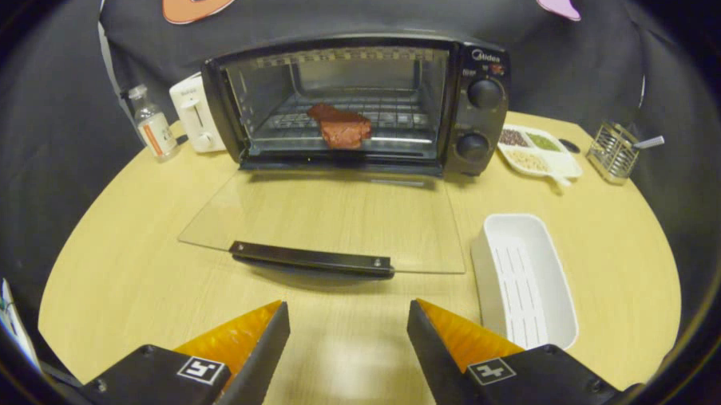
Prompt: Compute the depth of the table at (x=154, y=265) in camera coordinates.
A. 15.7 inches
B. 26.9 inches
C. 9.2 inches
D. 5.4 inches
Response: C

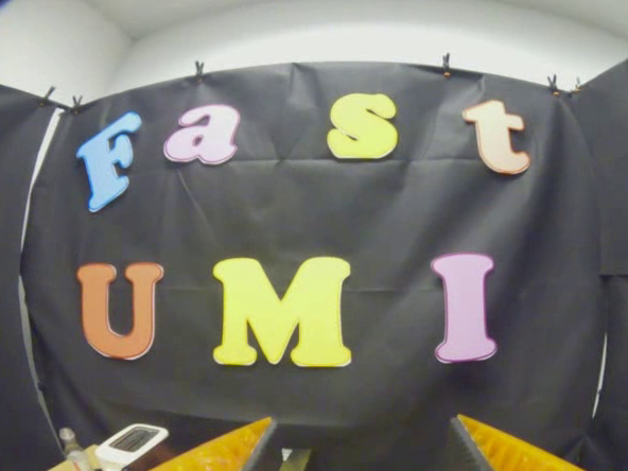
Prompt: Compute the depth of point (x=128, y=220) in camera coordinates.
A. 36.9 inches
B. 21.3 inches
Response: A

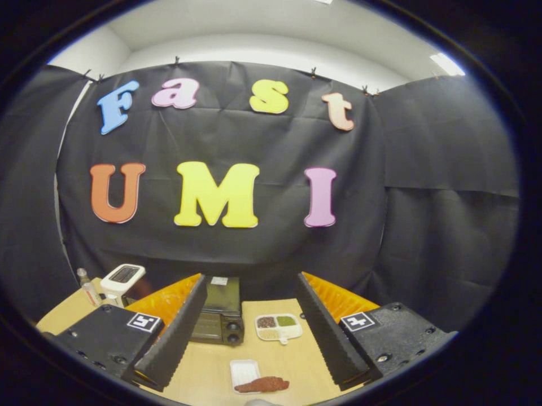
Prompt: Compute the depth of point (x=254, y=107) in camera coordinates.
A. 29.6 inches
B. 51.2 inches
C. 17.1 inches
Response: A

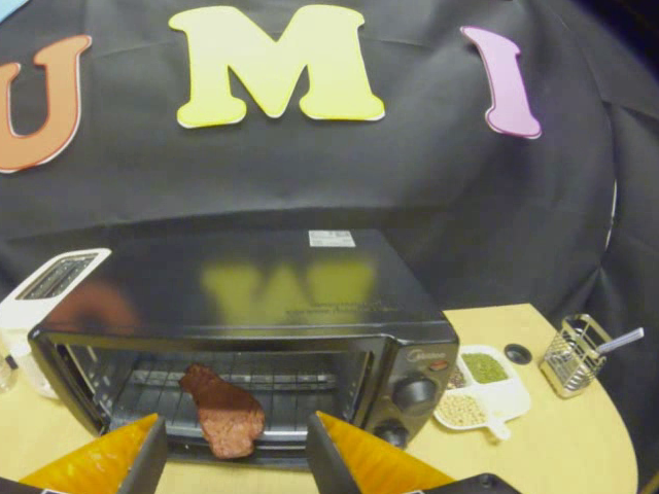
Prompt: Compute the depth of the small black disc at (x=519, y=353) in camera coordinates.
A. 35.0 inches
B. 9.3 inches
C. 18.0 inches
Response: C

